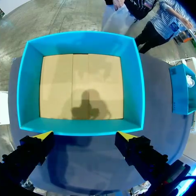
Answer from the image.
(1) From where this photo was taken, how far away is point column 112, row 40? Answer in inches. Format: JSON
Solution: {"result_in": 9.6}
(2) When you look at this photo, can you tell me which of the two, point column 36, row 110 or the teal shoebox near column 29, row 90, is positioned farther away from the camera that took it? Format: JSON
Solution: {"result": "point column 36, row 110"}
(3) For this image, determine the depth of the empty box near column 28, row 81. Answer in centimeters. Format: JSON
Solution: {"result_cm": 22.0}
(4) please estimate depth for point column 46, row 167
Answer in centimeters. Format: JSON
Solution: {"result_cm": 29.4}
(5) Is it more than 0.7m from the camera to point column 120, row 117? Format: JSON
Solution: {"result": false}
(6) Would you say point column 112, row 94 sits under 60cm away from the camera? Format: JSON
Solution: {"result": true}
